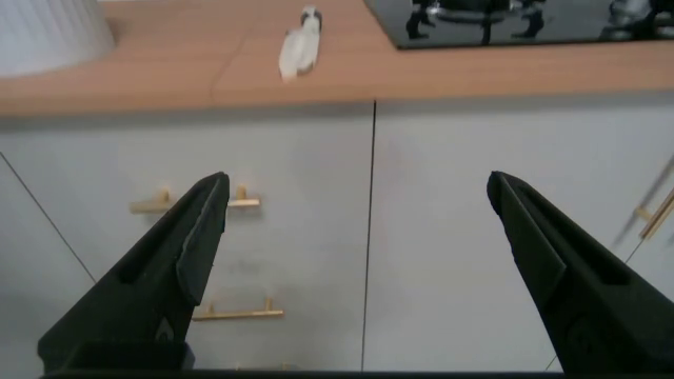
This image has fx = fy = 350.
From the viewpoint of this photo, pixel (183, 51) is 38.4 cm away.
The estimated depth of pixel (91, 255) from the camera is 46.5 cm.
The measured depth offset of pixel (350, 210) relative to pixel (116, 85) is 12.1 cm.
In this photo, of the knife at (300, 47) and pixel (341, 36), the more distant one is pixel (341, 36).
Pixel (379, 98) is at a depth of 32.4 cm.
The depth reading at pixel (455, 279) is 54.1 cm.
